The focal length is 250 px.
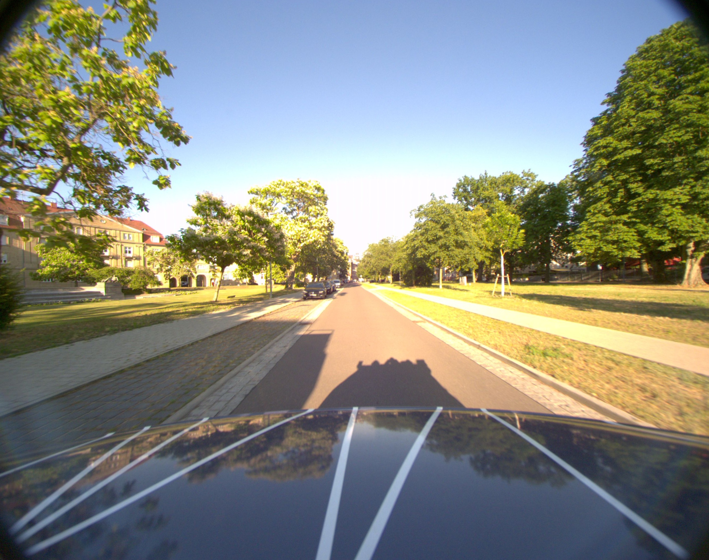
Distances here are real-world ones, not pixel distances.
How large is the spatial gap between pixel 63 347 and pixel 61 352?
353 millimetres

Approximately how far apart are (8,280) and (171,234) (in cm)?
622

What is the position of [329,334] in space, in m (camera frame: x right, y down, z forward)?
(-0.85, 1.65, 8.04)

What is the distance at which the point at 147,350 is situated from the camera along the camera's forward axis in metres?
6.00

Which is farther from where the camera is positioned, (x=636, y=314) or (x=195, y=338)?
(x=636, y=314)

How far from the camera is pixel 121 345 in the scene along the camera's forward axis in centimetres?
637

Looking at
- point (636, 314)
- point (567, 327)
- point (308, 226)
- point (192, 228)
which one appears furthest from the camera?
point (308, 226)

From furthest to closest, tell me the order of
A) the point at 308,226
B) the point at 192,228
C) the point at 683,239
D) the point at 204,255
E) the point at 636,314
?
the point at 308,226
the point at 683,239
the point at 192,228
the point at 204,255
the point at 636,314

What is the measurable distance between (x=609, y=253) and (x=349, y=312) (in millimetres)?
24213

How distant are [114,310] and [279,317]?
20.6m

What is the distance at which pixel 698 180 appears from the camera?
712 inches

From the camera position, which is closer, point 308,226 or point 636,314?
point 636,314

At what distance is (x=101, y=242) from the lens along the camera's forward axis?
6906 mm

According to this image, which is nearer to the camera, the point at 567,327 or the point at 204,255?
the point at 567,327

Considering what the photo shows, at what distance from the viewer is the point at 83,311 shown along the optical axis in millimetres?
21369

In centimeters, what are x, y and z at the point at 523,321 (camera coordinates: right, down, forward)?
(556, 128, 828)

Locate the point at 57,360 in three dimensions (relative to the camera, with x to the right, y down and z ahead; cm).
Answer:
(-624, 163, 520)

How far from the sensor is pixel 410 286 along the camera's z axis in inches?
1372

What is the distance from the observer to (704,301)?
10687 mm

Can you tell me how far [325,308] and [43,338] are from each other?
35.1 feet

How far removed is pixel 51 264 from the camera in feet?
153

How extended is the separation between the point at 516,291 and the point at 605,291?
5.31 metres

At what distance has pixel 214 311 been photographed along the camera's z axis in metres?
12.4
